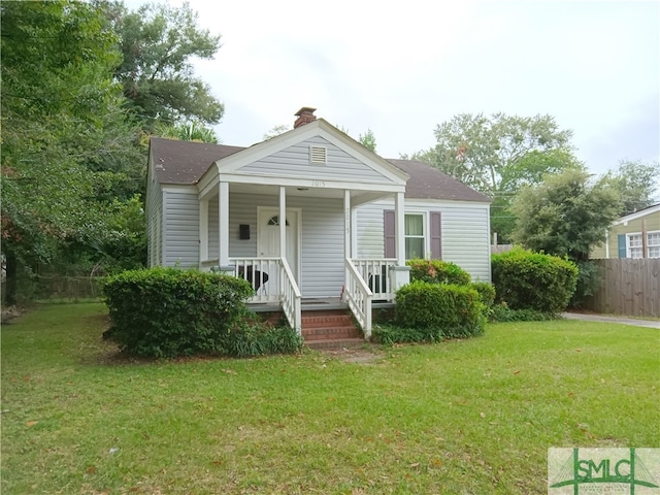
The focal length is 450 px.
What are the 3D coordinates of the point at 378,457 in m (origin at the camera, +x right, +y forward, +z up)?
(0.38, 3.46, -1.62)

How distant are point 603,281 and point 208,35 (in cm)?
2776

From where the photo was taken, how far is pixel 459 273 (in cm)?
1103

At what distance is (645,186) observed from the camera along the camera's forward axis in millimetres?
36875

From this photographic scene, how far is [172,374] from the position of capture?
6109 mm

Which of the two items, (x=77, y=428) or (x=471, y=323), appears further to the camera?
(x=471, y=323)

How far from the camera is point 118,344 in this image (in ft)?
27.5

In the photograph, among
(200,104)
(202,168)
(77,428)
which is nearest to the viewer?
(77,428)

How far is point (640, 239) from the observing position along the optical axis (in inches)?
658

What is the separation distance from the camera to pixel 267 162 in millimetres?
8758

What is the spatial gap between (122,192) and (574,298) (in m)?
18.7

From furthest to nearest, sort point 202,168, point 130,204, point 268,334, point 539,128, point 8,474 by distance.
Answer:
point 539,128
point 130,204
point 202,168
point 268,334
point 8,474

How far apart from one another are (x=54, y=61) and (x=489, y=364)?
7.33 meters

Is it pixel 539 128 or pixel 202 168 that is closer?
pixel 202 168

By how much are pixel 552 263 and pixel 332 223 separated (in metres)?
6.21

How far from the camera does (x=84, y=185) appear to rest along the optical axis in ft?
35.7

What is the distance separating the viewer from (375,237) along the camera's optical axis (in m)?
12.6

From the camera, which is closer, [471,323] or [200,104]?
[471,323]

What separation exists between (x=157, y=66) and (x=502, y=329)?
89.2 ft

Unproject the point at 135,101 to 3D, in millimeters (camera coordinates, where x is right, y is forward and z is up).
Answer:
(-11996, 27734, 9005)

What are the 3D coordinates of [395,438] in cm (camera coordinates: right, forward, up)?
(56, 382, -162)

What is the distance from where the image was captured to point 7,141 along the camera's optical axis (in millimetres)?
7379

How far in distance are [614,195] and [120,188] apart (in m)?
19.2
